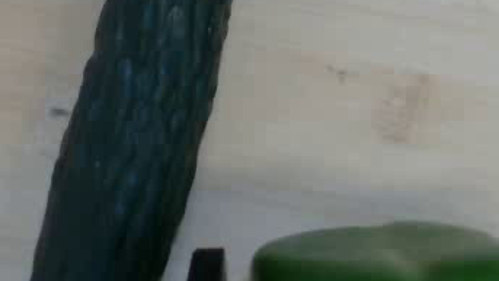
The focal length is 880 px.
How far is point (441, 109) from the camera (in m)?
0.259
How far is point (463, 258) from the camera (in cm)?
16.7
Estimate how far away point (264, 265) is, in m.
0.190
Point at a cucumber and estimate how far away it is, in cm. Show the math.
Location: (127, 163)
Endpoints: (95, 51), (216, 79)
Span in pixels = √((216 - 95)² + (79 - 51)²) = 124 px
Real span ≈ 3.2 cm
Distance = focal length × real span / span in pixels = 880 × 3.2 / 124 = 22.7 cm
